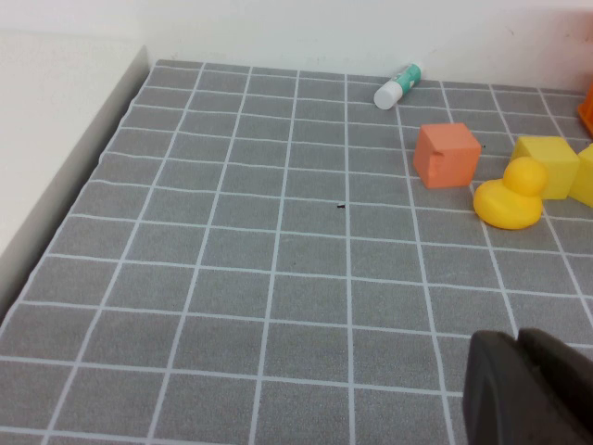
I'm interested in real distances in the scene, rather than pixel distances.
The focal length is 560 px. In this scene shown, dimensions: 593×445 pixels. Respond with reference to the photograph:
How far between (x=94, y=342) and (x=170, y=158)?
19.0 cm

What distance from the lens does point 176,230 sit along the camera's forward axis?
0.396m

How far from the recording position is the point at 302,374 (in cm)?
30.9

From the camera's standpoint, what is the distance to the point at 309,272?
1.212 ft

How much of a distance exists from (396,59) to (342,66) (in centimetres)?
5.5

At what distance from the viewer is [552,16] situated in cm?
53.8

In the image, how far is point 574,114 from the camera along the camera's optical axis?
54.5 cm

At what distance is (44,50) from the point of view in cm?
58.3

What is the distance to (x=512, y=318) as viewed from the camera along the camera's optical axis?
34.6cm

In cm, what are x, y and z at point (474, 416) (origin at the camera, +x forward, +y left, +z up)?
(10.6, -3.4, -3.5)

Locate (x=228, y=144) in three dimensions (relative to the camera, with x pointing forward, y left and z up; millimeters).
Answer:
(485, 56, 75)

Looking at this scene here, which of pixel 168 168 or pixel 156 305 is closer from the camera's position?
pixel 156 305

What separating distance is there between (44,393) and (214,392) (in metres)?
0.088

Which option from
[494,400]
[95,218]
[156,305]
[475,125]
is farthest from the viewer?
[475,125]

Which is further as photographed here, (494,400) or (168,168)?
(168,168)

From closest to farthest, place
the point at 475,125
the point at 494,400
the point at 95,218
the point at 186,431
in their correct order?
the point at 494,400 → the point at 186,431 → the point at 95,218 → the point at 475,125

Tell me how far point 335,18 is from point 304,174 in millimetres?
200

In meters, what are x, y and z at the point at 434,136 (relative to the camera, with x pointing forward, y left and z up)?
(0.432, -0.109, 0.072)

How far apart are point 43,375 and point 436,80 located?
469mm

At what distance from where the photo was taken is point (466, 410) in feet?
0.374

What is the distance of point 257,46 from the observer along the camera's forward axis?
0.587m

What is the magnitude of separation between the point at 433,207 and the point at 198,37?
1.046ft
